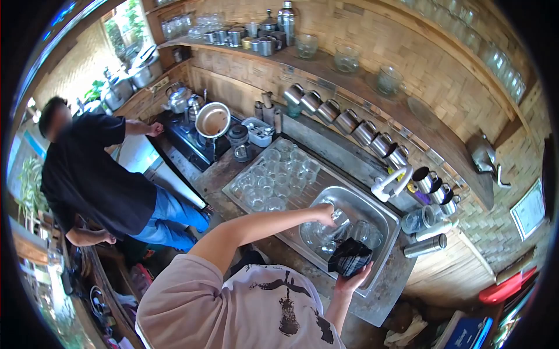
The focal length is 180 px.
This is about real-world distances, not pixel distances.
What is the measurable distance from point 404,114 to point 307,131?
0.48m

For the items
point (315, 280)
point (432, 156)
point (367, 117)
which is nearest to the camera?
point (432, 156)

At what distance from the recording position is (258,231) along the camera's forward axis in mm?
420

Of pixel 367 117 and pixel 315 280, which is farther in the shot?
pixel 367 117

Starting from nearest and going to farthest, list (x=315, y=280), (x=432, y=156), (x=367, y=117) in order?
(x=432, y=156)
(x=315, y=280)
(x=367, y=117)

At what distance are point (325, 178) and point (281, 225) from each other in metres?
0.47

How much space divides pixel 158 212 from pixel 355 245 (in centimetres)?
90.6

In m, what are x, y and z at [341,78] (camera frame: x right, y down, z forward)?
(0.182, -0.310, 0.463)

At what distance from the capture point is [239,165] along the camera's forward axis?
83.2 cm

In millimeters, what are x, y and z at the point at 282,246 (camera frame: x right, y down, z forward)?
(-1, 255, 649)

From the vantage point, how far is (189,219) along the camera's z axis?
3.794ft

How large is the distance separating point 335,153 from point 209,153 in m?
0.64

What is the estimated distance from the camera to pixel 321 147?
82.7cm

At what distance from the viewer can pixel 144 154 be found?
0.88m

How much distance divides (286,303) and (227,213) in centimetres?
47.3

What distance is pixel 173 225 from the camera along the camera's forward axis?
1.13m

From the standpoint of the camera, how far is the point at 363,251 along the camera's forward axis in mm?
506

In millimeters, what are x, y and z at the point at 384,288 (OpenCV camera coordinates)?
(428, 457, 553)

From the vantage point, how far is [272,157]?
837mm

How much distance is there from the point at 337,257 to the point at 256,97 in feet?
2.95

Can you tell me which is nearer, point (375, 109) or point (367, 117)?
point (375, 109)

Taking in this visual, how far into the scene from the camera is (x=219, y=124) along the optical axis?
954 mm
